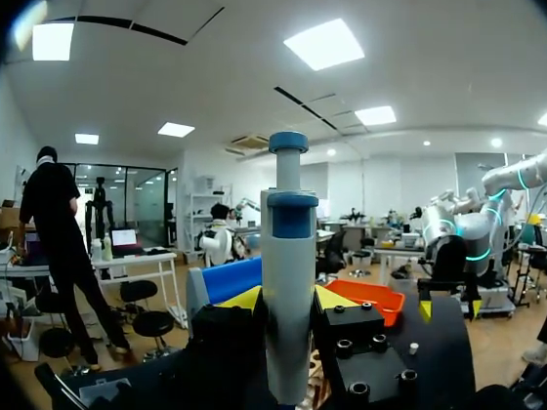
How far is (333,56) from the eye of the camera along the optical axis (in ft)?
5.075

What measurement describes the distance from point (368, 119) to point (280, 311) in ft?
11.652

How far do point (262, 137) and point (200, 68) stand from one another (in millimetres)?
2357

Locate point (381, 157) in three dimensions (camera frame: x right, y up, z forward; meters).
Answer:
(2.744, 1.236, 4.711)

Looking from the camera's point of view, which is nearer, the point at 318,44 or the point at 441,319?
the point at 441,319

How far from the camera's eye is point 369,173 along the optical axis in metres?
4.905

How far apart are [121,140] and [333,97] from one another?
4.214m

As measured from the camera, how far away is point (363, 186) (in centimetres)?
499.9

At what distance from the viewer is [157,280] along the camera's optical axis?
2752 mm

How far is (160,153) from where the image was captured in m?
4.777

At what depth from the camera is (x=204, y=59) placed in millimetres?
1660

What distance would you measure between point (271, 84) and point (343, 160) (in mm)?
3651

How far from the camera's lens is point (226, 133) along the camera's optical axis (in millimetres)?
3839

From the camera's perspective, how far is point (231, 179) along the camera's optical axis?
5.564m

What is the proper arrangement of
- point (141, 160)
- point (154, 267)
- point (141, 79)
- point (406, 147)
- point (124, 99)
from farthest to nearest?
1. point (141, 160)
2. point (406, 147)
3. point (154, 267)
4. point (124, 99)
5. point (141, 79)

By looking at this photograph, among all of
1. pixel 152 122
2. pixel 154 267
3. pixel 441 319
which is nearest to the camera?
pixel 441 319

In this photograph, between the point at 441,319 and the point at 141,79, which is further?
the point at 141,79

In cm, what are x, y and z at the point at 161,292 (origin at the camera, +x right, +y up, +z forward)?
(-156.3, -118.7, 238.4)

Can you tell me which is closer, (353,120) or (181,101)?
(181,101)

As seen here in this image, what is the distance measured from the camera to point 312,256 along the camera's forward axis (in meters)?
0.078

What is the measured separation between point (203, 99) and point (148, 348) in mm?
2958

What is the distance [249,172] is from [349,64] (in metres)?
4.566

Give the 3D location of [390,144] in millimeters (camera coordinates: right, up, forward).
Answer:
(2524, 1336, 3884)
